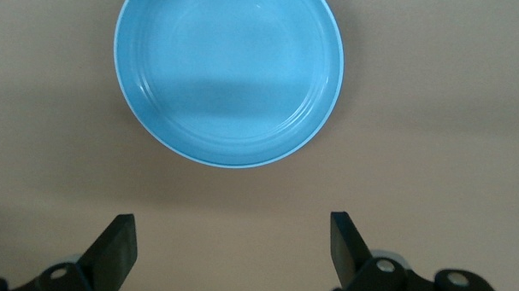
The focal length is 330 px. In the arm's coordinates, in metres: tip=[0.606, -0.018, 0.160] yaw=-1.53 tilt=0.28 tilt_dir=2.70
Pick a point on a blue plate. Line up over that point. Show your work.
Blue plate: at (230, 65)
Where the gripper would land: (264, 101)
Error right in the picture ≈ -0.031 m
Error up in the picture ≈ 0.034 m
Picture right, in the arm's axes = (cos(yaw), sin(yaw)) = (cos(-1.53), sin(-1.53)) = (0.041, -0.999)
Picture up, in the arm's axes = (-sin(yaw), cos(yaw)) = (0.999, 0.041)
Move = error right * picture right + error up * picture up = -0.031 * (0.041, -0.999) + 0.034 * (0.999, 0.041) = (0.033, 0.032) m
New position = tip + move = (0.606, -0.018) + (0.033, 0.032) = (0.639, 0.014) m
Distance to move = sqrt(0.033^2 + 0.032^2) = 0.046 m
Already lined up (within 0.02 m)? 0.046 >= 0.02, so no
